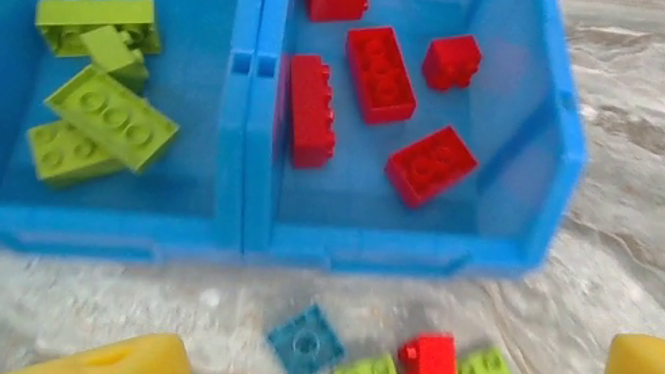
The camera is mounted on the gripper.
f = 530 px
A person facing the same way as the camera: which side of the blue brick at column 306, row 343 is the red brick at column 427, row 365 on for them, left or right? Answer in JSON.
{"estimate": "right"}
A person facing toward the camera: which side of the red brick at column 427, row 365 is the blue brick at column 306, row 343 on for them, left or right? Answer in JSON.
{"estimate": "right"}
